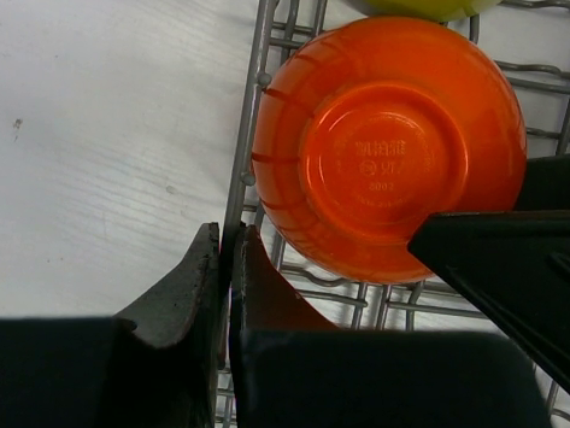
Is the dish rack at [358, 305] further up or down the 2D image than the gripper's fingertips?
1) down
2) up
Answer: 1
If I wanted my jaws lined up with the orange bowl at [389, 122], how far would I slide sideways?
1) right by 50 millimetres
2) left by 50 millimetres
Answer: 1
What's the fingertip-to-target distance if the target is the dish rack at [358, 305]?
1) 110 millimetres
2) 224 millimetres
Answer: 1
